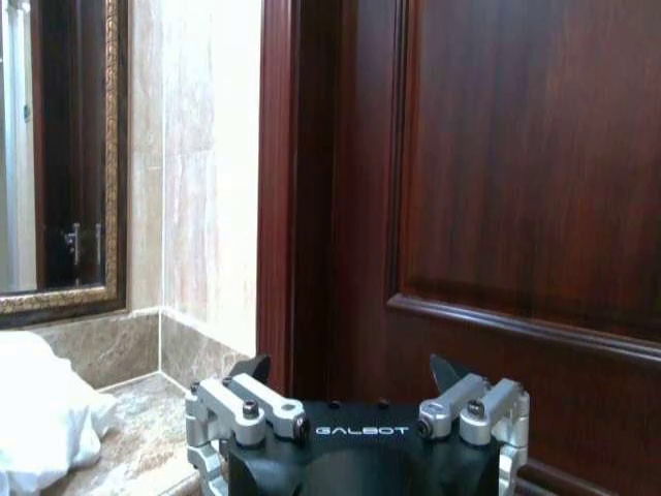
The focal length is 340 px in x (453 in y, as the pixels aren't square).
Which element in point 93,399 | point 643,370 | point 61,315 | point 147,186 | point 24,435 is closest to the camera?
point 643,370

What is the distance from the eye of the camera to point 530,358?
0.418 meters

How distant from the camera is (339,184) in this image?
0.593 meters

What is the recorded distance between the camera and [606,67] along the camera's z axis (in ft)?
1.213

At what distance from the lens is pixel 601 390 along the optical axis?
1.230 feet

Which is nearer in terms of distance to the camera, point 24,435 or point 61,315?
point 24,435

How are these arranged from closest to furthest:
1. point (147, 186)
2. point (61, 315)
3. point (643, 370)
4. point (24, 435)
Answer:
point (643, 370) < point (24, 435) < point (61, 315) < point (147, 186)

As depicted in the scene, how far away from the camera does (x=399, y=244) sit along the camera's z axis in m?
0.530

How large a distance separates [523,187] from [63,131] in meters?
1.701

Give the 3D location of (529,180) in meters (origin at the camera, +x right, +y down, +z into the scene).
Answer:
(0.246, -0.071, 0.418)

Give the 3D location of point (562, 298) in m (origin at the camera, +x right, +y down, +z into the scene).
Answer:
(0.276, 0.039, 0.399)

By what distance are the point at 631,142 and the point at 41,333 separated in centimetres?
94.0

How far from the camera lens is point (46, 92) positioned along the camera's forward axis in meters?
1.338

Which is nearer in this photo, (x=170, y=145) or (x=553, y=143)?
(x=553, y=143)

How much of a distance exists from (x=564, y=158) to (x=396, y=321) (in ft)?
0.915

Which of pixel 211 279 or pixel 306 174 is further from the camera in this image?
pixel 211 279

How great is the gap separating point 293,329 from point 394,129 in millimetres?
291

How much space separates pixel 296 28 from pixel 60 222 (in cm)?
141.4

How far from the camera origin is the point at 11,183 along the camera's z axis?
1.624 metres

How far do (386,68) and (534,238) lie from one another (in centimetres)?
29.3

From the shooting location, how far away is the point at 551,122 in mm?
402

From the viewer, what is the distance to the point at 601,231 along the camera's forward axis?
37.4cm

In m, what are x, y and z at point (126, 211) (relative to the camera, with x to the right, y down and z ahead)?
(-0.456, -0.072, 0.728)
